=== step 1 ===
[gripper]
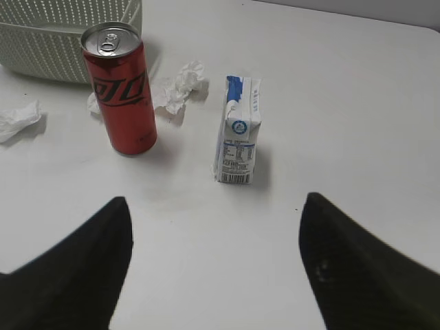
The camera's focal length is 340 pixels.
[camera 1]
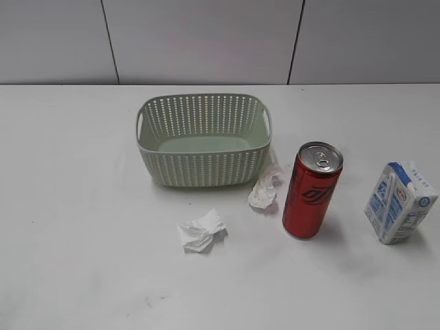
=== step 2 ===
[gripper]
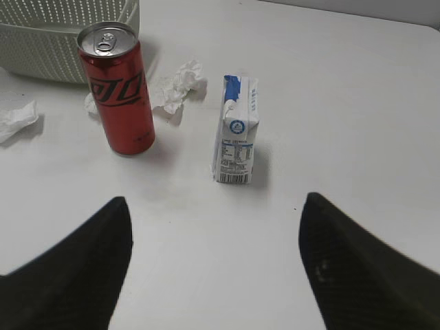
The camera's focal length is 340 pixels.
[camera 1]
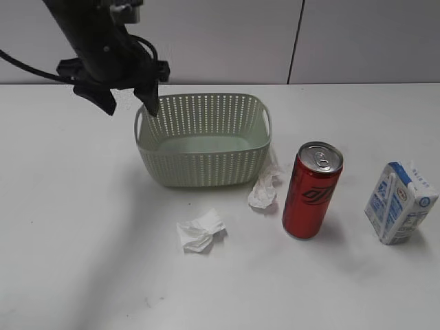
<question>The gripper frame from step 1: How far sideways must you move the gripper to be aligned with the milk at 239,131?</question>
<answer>2.3 cm right</answer>
